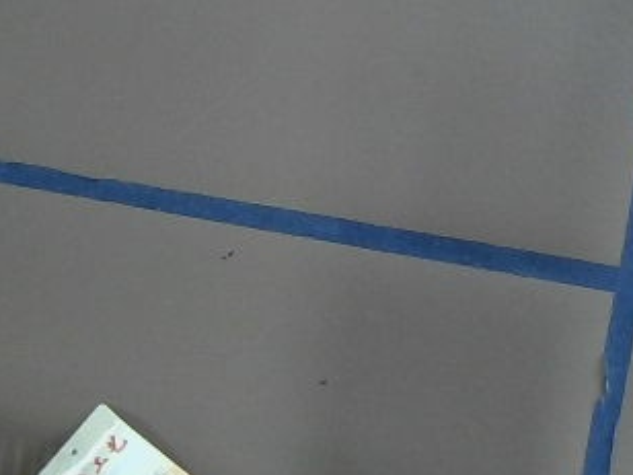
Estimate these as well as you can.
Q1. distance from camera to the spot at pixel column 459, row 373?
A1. Approximately 36.3 centimetres.

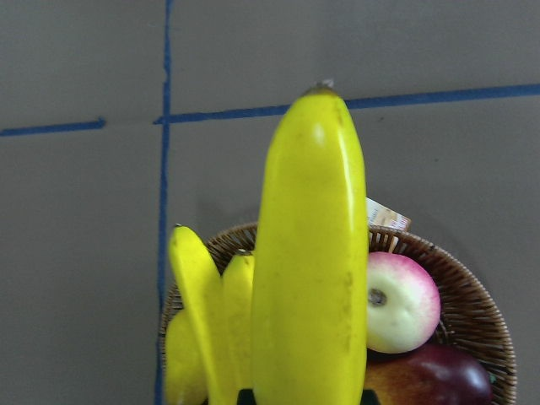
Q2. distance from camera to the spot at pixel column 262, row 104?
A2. Approximately 41.8 centimetres.

